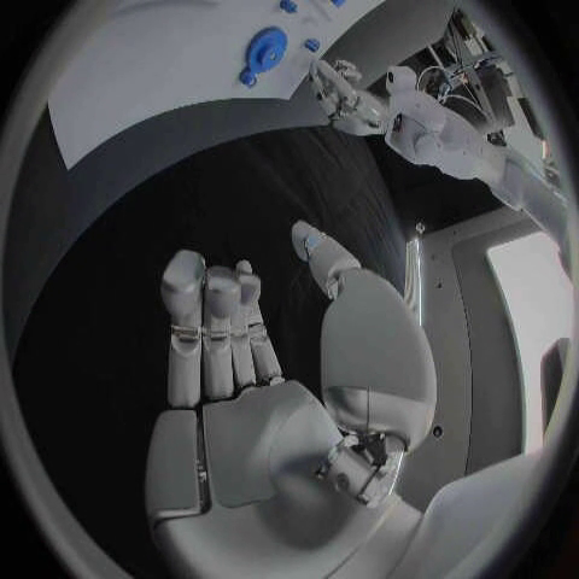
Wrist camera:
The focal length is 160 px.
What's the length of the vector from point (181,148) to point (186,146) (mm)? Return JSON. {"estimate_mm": 10}
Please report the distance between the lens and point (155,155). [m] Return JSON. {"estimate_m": 0.169}
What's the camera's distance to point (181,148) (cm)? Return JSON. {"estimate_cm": 20.7}
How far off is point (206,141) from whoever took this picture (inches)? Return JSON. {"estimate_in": 9.6}
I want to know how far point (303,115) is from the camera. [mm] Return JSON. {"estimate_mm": 401}
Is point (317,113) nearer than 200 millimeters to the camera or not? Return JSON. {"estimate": false}
